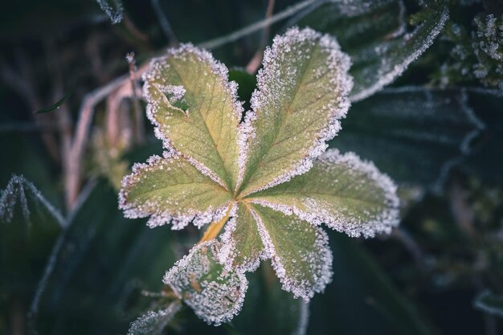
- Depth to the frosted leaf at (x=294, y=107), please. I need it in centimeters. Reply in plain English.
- The estimated depth of the frosted leaf at (x=294, y=107) from the camera is 12.3 centimeters.
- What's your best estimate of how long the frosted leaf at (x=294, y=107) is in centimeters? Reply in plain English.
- Based on the photo, the length of the frosted leaf at (x=294, y=107) is estimated at 2.8 centimeters.
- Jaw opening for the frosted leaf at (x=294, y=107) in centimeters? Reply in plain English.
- The breadth of the frosted leaf at (x=294, y=107) is about 1.6 centimeters.
